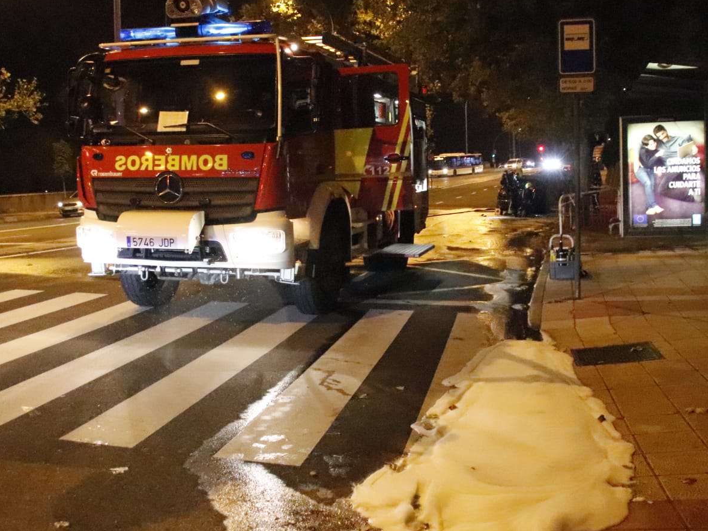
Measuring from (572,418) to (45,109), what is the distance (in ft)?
138

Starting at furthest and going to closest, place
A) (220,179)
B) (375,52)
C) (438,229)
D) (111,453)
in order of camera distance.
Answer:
(438,229)
(375,52)
(220,179)
(111,453)

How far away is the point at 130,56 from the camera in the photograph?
9.86 m

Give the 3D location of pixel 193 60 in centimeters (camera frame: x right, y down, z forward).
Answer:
(-178, -226, 961)

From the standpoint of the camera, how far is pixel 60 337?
9.60 metres

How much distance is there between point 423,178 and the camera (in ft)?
49.2

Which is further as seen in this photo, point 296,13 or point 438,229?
point 296,13

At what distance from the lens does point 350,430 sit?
6.52 m

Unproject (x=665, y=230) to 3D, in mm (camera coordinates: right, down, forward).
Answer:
(5869, -651, 16433)

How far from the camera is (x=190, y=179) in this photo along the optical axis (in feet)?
30.6

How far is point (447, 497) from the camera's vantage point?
16.6 ft

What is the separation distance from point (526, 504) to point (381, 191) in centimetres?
779

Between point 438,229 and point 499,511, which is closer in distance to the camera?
point 499,511

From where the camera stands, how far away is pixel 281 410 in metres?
7.02

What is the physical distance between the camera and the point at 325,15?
109ft

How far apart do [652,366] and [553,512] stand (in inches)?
133

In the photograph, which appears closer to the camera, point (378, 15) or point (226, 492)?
point (226, 492)

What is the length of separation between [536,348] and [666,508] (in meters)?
3.78

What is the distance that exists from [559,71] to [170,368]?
568 centimetres

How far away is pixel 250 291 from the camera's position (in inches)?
503

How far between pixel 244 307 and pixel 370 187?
7.79ft

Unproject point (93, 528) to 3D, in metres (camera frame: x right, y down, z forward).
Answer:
(-1.45, 1.46, 4.87)

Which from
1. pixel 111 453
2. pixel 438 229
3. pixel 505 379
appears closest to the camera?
pixel 111 453
